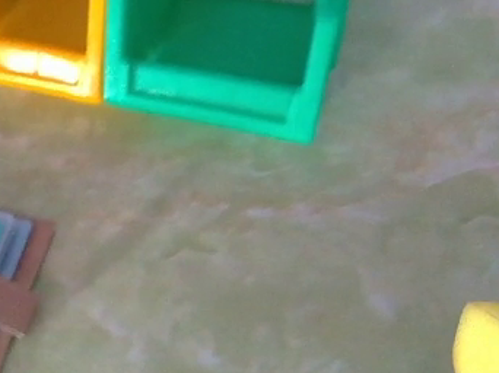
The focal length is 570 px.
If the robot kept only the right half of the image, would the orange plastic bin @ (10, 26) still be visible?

No

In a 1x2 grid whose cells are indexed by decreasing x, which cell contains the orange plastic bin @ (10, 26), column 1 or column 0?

Column 1

